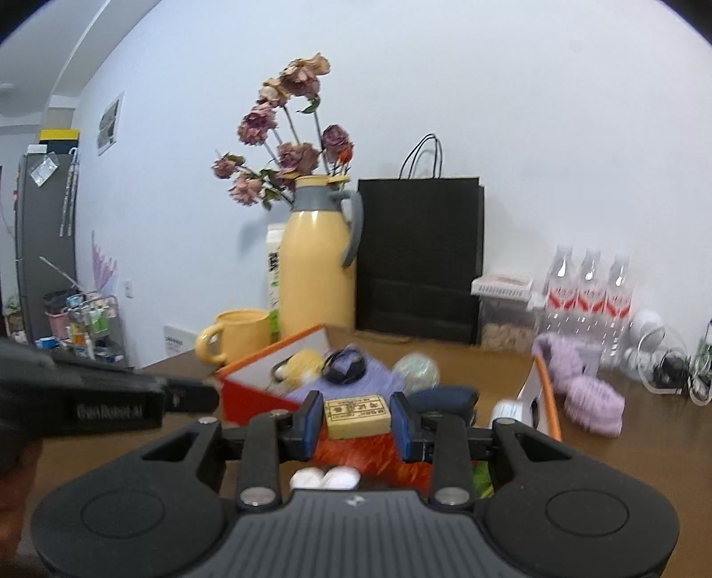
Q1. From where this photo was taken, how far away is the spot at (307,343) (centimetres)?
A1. 47.2 centimetres.

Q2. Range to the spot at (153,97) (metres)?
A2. 1.062 metres.

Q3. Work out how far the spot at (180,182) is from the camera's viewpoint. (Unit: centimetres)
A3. 104.7 centimetres.

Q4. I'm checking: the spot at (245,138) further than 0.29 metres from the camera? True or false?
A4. True.

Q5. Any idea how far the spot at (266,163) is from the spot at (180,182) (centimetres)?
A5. 47.2 centimetres.

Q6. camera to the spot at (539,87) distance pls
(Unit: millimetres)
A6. 483 millimetres.

